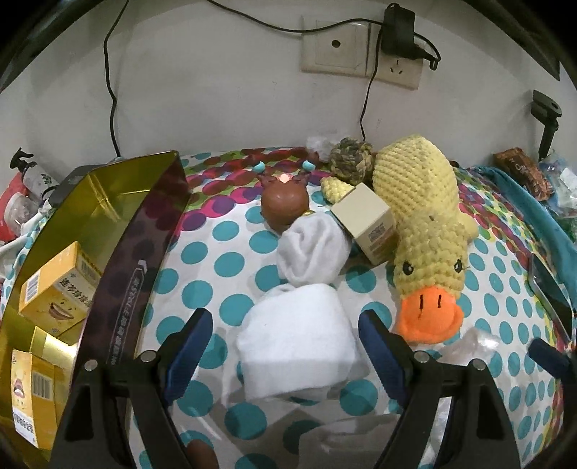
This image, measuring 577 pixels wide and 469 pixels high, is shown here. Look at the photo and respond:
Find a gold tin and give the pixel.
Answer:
[83,224]

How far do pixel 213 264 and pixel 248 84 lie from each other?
233 millimetres

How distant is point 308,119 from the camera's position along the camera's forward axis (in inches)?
10.65

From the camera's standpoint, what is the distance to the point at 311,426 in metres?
0.10

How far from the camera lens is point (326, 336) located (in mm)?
93

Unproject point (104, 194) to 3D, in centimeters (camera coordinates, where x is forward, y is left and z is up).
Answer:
(21.7, 24.2, 7.3)

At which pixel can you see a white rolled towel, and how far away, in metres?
(299, 343), 0.089 metres

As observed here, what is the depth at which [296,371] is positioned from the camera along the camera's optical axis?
3.13 inches

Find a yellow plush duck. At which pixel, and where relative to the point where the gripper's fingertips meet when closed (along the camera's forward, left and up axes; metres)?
(426, 231), offset (-0.009, -0.091, 0.046)

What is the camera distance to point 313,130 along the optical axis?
11.20 inches

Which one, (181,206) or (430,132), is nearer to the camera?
(181,206)

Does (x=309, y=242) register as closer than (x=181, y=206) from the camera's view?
Yes

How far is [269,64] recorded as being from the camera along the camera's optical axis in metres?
0.21

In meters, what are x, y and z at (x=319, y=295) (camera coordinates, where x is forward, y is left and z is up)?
(0.105, -0.017, -0.022)

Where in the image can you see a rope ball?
[350, 159]

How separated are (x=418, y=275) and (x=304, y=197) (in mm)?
103

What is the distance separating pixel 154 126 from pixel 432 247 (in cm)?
37.2

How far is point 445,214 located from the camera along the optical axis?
0.13 m

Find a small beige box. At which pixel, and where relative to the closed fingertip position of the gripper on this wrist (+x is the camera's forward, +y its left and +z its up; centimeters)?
(366, 220), offset (-0.9, -4.7, 5.1)

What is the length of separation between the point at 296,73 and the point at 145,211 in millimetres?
241

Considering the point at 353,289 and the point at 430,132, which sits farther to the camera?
the point at 430,132

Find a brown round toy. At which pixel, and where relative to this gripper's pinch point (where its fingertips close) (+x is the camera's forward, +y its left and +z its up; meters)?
(285,206), offset (0.036, -0.001, 0.067)

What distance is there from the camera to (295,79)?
0.22 m
